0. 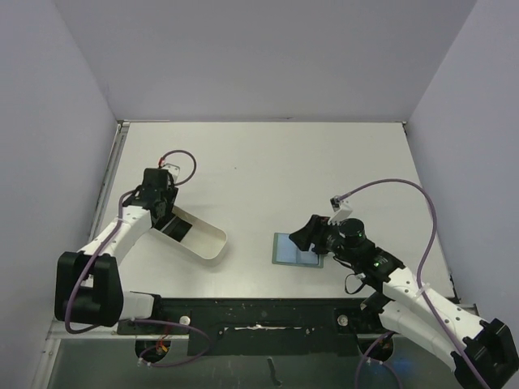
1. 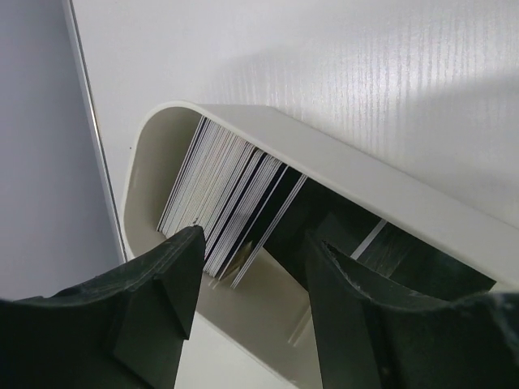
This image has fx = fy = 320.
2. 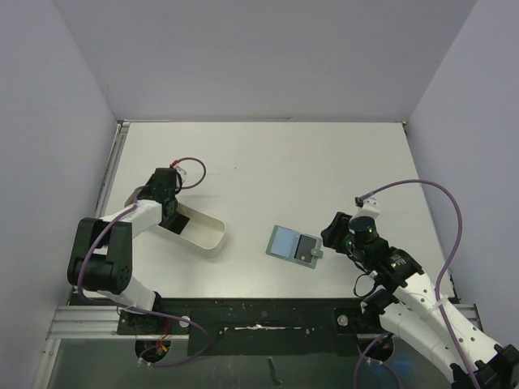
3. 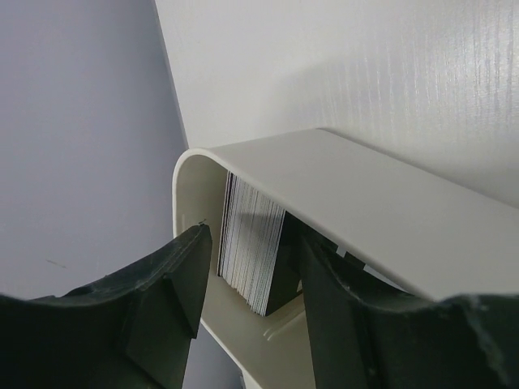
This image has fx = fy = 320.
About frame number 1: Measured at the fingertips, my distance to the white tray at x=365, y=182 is 0.057 metres.
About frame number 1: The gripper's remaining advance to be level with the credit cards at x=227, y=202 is 0.030 metres.
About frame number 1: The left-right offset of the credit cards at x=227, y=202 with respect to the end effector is 0.014 metres to the left.
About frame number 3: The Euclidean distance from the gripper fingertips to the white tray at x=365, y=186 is 0.056 metres.
